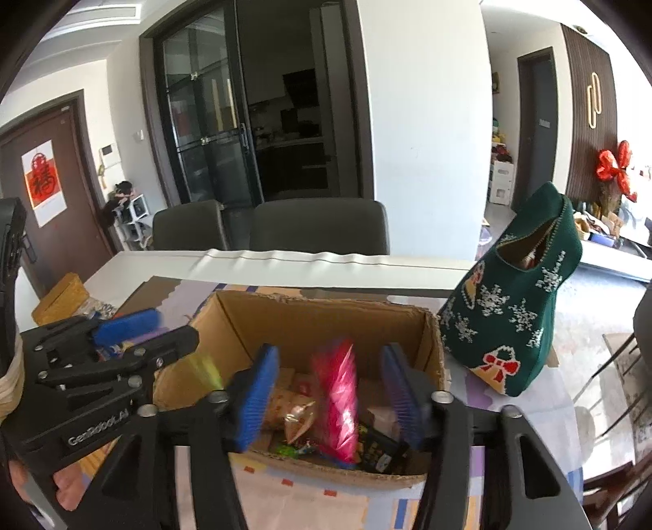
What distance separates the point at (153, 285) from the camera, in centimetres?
~57.9 centimetres
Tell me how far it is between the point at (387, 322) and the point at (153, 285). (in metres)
~0.651 metres
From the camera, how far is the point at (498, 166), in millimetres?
~2415 millimetres
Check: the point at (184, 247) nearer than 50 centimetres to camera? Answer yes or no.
no
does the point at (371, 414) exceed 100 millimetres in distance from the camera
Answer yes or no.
yes
